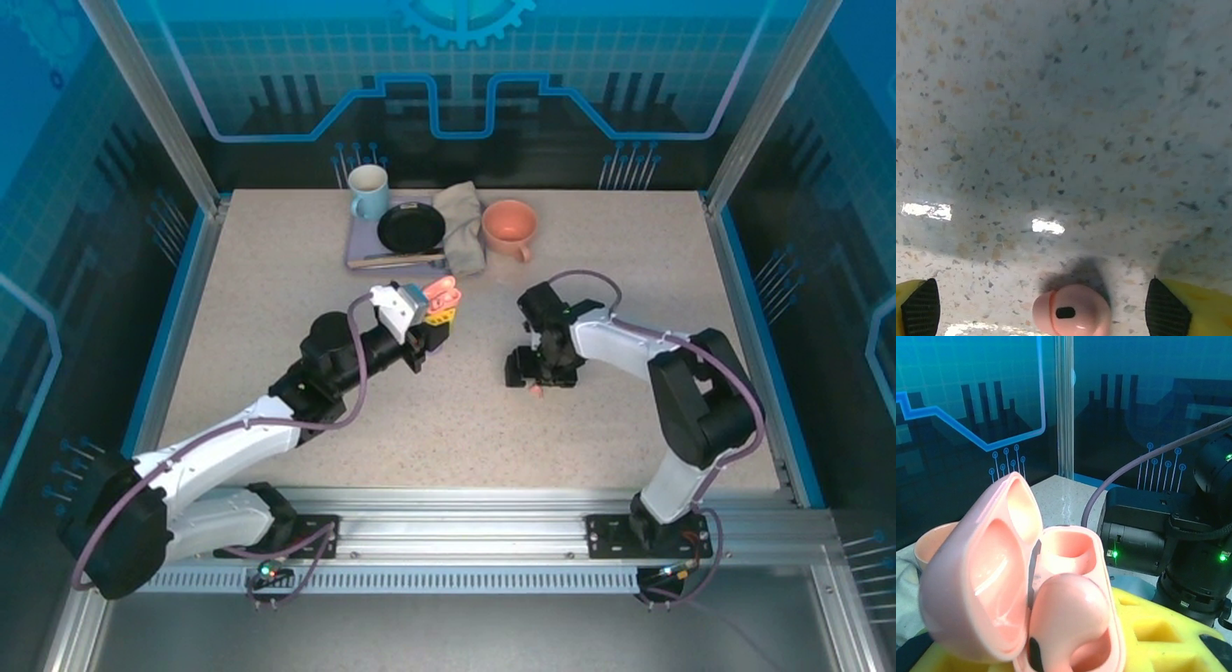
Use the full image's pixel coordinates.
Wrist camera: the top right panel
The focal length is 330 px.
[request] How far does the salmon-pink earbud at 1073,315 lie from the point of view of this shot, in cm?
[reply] ~9.0 centimetres
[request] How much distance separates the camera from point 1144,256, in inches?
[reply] ~3.8 inches
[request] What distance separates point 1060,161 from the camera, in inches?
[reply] ~3.5 inches
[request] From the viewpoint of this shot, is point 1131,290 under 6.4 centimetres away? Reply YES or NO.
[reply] NO
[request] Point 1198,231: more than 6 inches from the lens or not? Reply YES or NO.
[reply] NO
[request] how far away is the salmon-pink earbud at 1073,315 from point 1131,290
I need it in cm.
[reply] ~2.0 centimetres
